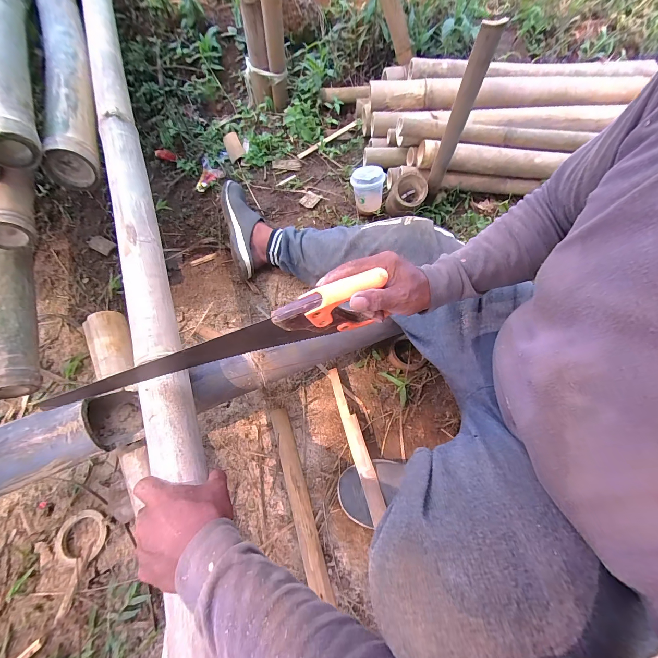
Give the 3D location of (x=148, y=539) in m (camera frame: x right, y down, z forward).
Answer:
(-0.188, 0.220, 0.308)

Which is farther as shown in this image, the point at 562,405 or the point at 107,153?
the point at 107,153

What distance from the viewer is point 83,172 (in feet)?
1.83

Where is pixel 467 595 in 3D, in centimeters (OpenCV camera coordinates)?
(7.4, 14.2, 15.7)

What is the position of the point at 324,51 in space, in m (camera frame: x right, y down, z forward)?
(-0.016, -0.898, 0.955)

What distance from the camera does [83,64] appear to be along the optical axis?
0.66m

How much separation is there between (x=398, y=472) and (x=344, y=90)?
1.13 metres

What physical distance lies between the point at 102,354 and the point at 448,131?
2.694ft

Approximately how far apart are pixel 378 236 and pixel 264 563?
1.681ft

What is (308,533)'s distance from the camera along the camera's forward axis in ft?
1.70

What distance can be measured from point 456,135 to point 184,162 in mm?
773

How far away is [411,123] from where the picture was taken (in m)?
0.72

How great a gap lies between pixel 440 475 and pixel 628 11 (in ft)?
5.43

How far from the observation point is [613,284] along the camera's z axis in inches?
7.19

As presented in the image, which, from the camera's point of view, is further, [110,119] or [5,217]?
[110,119]

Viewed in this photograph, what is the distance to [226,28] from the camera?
99.6 centimetres

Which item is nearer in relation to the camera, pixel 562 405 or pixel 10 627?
pixel 562 405

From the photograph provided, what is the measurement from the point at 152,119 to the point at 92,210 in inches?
14.77

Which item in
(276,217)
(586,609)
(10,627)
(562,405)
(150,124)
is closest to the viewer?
(586,609)

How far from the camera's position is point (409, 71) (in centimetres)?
85.2

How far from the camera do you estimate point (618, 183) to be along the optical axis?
0.21 meters

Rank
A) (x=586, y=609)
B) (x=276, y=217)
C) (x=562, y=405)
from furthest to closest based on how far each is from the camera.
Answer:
(x=276, y=217) > (x=562, y=405) > (x=586, y=609)

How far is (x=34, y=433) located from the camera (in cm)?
41.4
